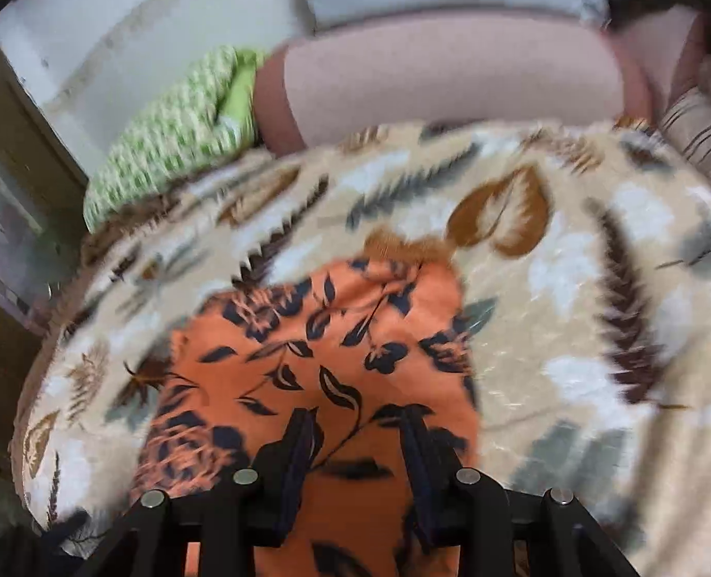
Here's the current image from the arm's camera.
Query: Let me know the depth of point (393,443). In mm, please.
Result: roughly 145 mm
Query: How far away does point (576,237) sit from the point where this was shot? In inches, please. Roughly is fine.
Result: roughly 10 in
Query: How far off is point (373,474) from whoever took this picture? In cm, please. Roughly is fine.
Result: roughly 13 cm
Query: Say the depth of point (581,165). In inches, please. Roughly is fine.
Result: roughly 12 in
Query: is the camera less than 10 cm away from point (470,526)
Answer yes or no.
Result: yes
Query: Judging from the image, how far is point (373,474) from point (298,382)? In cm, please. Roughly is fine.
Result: roughly 8 cm
